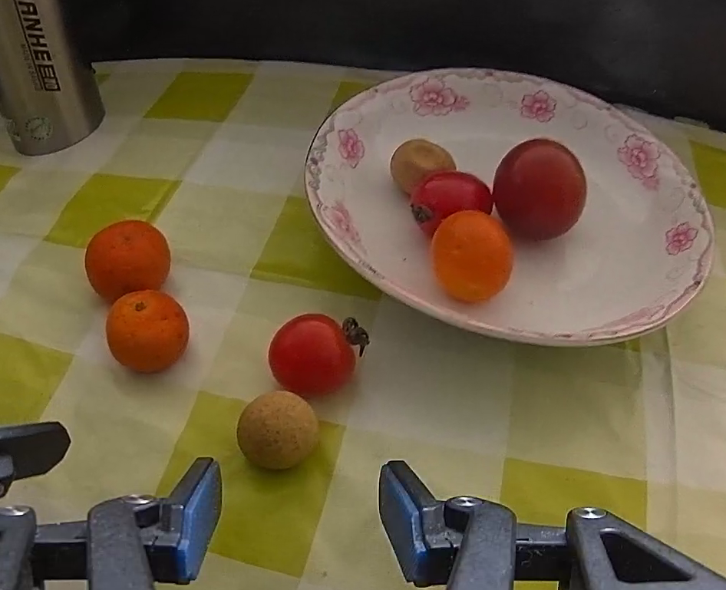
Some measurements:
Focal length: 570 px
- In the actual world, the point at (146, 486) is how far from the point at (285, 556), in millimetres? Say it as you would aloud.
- fifty-three millimetres
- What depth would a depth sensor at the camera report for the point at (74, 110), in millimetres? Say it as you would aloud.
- two hundred ninety-one millimetres
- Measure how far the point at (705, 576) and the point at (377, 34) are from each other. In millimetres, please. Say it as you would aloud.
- three hundred thirty-six millimetres
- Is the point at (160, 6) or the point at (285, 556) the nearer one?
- the point at (285, 556)
